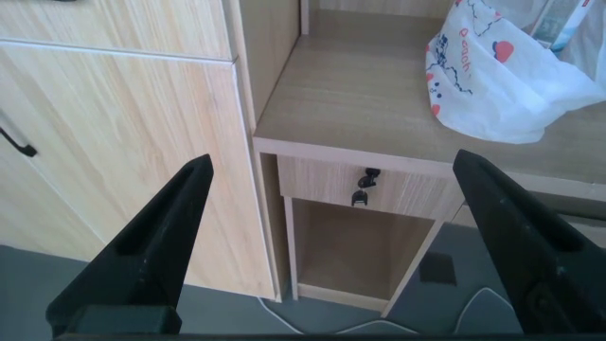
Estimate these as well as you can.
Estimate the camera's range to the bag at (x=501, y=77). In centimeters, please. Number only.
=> 38.3
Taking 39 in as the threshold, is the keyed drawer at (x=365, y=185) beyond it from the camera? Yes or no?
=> no
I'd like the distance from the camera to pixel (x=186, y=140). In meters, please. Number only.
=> 0.488
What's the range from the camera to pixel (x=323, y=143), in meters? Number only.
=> 0.444
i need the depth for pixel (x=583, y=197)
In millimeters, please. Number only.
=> 410
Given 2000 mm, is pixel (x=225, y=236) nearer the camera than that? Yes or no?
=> yes
